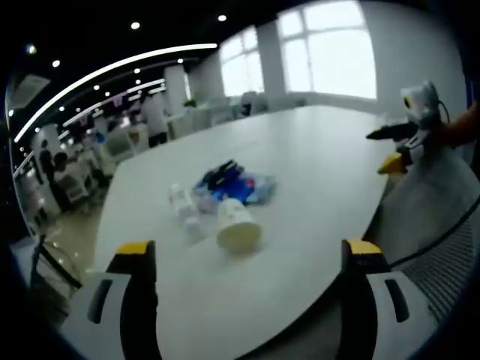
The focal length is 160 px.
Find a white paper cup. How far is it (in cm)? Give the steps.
Pixel: (238, 234)
Edge pixels: (218, 225), (259, 226)
Size in the image = √((259 − 218)² + (226 − 225)²) = 41 px
Real size ≈ 6.4 cm
Depth = focal length × real size ÷ size in the image = 160 × 6.4 ÷ 41 = 25.0 cm
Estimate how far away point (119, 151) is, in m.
1.771
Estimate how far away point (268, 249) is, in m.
0.253
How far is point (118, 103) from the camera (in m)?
2.047
